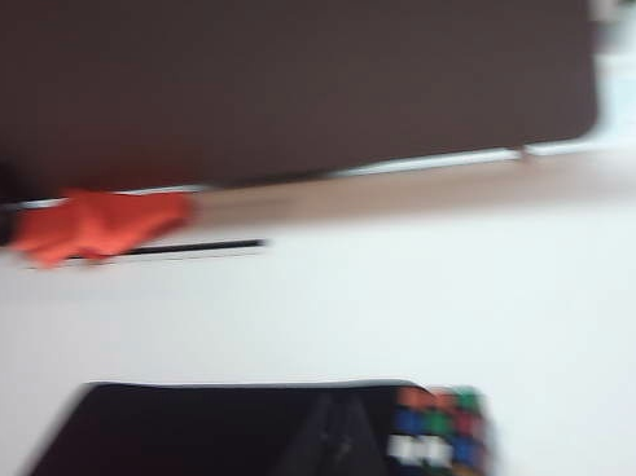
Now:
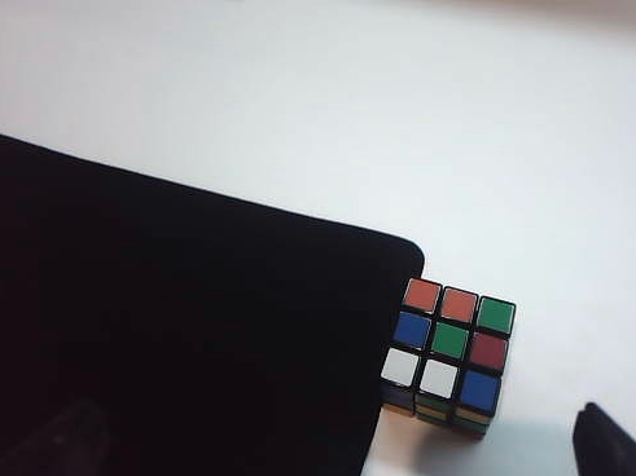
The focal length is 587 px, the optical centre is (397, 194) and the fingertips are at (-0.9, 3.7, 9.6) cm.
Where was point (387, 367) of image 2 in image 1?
[400, 452]
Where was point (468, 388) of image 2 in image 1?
[461, 454]
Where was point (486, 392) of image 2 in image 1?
[471, 452]
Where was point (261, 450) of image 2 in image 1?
out of view
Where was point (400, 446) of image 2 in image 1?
out of view
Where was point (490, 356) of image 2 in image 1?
[469, 428]
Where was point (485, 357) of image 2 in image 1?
[466, 429]
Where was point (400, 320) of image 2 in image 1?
[396, 415]
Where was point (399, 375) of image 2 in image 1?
[409, 455]
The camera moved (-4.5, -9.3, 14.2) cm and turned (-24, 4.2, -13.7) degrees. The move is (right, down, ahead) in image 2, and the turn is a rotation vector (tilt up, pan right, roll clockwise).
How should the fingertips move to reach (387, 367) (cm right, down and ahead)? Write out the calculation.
Match in image 1: (400, 452)
Lens distortion: small
With the camera's turn undone = (400, 452) rotated by (24, -4.2, 13.7) degrees = (330, 183)
Parallax in y = 183 - 367 = -184 px
Pixels from centre = 183 - 194 = -11 px
Depth = (focal length * move down - pixels from centre * move ahead) / parallax = (587 * (-9.3) - (-11) * 14.2) / (-184) = (-5459.1 - (-156.2)) / (-184) = -5302.9 / (-184) = 28.8 cm
Right of the camera = (x - centre x) * depth / focal length = (387 - 397) * 28.8 / 587 = -0.5 cm
Down from the camera = (y - centre y) * depth / focal length = (367 - 194) * 28.8 / 587 = 8.5 cm
Offset = (right, down, depth) - fingertips = (-0.5, 8.5, 28.8) - (-0.9, 3.7, 9.6) = (0.4, 4.8, 19.2) cm
Would the fingertips close on that exact spot? no
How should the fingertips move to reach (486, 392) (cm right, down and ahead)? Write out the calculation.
Match in image 1: (471, 452)
Lens distortion: small
With the camera's turn undone = (471, 452) rotated by (24, -4.2, 13.7) degrees = (393, 197)
Parallax in y = 197 - 392 = -195 px
Pixels from centre = 197 - 194 = 3 px
Depth = (focal length * move down - pixels from centre * move ahead) / parallax = (587 * (-9.3) - 3 * 14.2) / (-195) = (-5459.1 - 42.6) / (-195) = -5501.7 / (-195) = 28.2 cm
Right of the camera = (x - centre x) * depth / focal length = (486 - 397) * 28.2 / 587 = 4.3 cm
Down from the camera = (y - centre y) * depth / focal length = (392 - 194) * 28.2 / 587 = 9.5 cm
Offset = (right, down, depth) - fingertips = (4.3, 9.5, 28.2) - (-0.9, 3.7, 9.6) = (5.2, 5.8, 18.6) cm
Would the fingertips close on that exact spot? no
